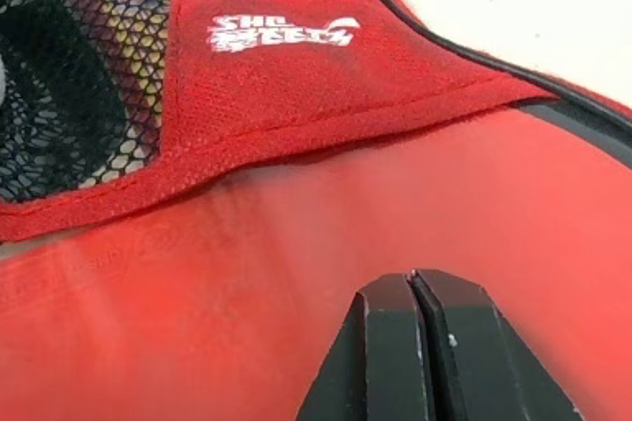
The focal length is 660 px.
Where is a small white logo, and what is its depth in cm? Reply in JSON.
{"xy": [234, 33], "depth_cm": 13.9}
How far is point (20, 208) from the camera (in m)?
0.125
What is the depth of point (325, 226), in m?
0.118
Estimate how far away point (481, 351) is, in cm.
7.1
